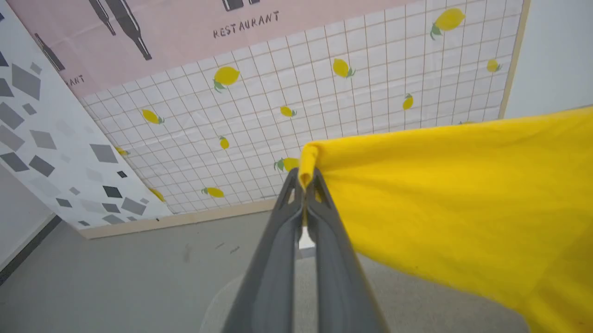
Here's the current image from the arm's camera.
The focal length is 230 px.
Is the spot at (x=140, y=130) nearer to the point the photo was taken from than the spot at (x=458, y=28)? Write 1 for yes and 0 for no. 0
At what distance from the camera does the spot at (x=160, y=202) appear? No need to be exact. Around 931 mm.
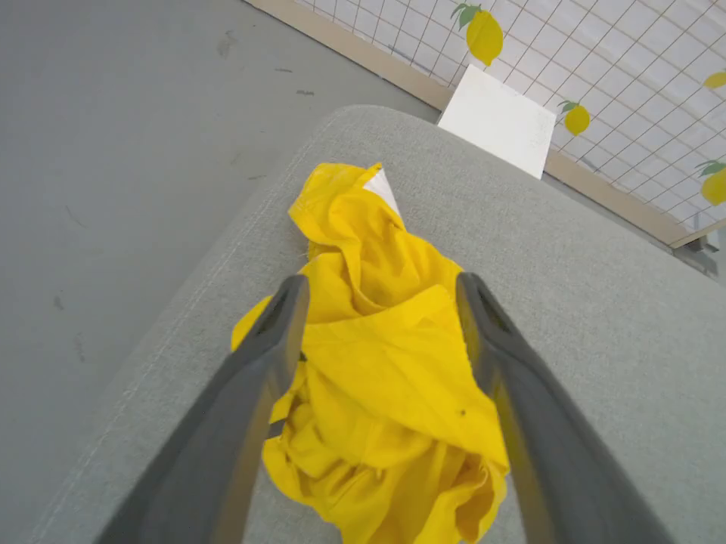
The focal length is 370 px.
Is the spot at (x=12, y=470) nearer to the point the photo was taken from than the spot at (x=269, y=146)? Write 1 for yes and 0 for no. 1
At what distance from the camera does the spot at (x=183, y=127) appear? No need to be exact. Around 725 mm.
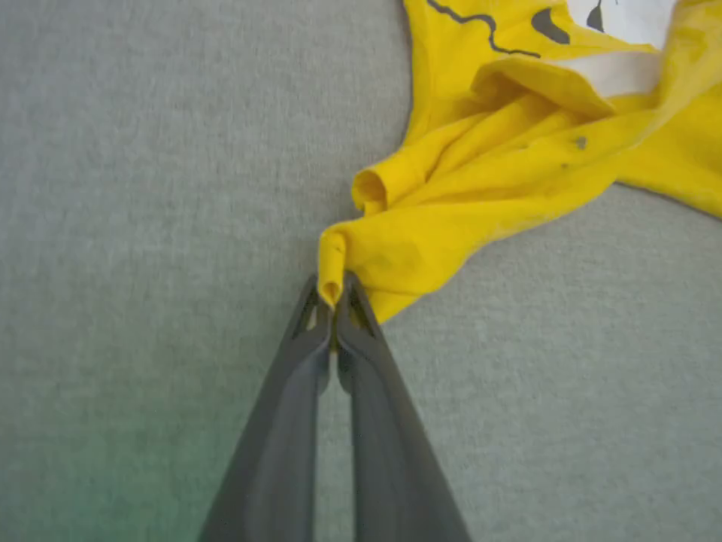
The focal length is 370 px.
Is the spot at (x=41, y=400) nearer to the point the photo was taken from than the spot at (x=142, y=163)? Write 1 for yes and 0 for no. 1
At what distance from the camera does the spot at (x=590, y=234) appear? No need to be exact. Around 175 mm.
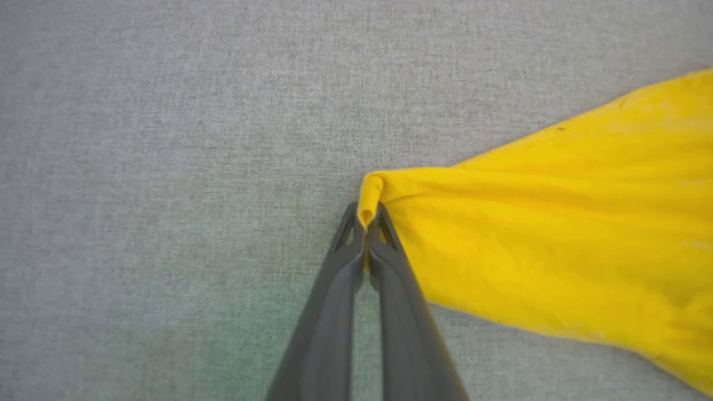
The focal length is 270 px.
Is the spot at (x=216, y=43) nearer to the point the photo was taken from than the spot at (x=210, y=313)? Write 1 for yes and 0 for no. 0
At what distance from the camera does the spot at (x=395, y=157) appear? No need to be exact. Around 115 mm.
